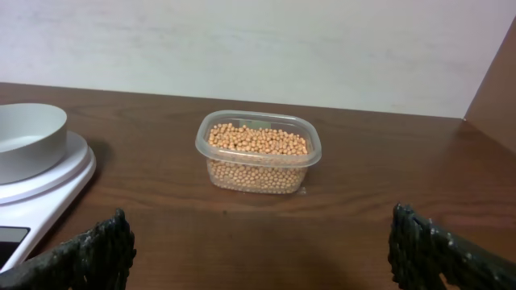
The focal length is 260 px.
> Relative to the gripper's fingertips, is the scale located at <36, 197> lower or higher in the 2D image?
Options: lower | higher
higher
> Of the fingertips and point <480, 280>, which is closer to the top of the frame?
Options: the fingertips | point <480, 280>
the fingertips
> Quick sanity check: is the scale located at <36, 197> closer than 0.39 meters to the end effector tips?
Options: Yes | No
Yes
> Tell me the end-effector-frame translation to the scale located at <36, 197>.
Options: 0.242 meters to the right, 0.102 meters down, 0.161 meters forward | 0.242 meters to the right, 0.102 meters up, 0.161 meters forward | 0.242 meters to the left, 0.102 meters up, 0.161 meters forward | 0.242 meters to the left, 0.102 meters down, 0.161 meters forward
0.242 meters to the left, 0.102 meters down, 0.161 meters forward
